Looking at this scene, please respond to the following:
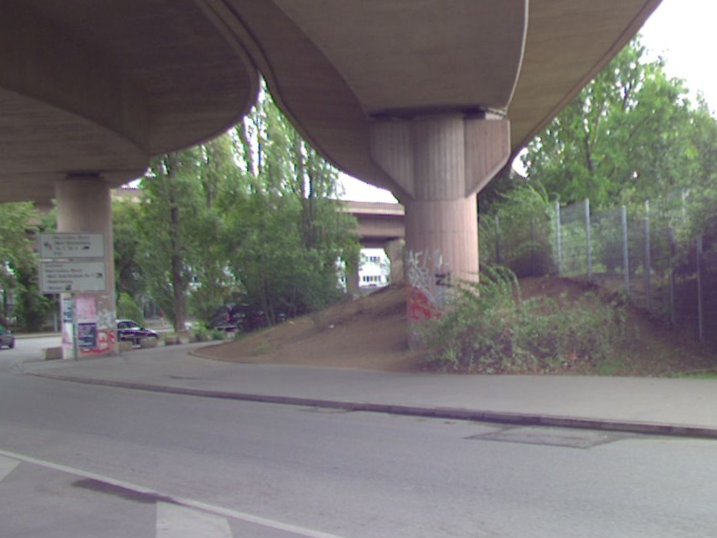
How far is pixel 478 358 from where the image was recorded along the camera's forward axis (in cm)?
1940

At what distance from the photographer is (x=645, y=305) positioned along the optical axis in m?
19.9

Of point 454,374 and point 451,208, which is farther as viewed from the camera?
point 451,208

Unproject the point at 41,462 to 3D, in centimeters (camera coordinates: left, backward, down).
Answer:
(335, -1023, 205)

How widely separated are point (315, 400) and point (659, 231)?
862cm

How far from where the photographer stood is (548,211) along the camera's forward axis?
2728 cm

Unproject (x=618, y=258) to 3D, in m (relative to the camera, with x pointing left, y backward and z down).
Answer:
(-7.26, -23.71, -0.30)

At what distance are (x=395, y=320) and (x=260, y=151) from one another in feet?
162

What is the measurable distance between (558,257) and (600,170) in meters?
27.1

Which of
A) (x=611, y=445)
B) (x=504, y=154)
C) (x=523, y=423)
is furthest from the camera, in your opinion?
(x=504, y=154)

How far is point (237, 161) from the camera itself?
74.2m

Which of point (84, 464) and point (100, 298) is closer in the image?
point (84, 464)

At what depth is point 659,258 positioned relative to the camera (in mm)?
18891

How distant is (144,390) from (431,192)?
8.41 meters

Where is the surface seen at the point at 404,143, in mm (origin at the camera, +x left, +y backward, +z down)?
(-1273, -23429, -3211)

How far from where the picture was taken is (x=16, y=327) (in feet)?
270

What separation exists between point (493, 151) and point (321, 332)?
10209mm

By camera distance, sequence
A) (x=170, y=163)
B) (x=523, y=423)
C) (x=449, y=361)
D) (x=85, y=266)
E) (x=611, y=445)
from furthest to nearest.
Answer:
(x=170, y=163), (x=85, y=266), (x=449, y=361), (x=523, y=423), (x=611, y=445)

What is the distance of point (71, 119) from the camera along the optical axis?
80.6 ft

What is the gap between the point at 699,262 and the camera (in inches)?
676

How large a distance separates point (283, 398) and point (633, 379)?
6474mm

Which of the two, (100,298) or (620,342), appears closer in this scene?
(620,342)

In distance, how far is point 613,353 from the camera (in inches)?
718
